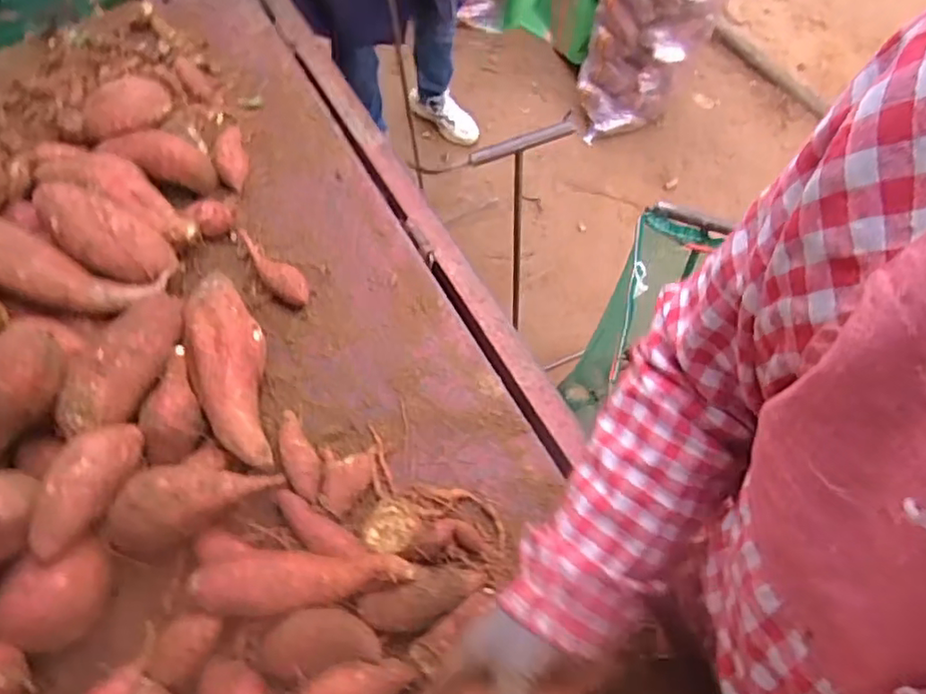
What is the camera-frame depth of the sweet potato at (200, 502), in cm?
62.0
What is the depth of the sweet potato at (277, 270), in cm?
78.6
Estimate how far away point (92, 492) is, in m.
0.565
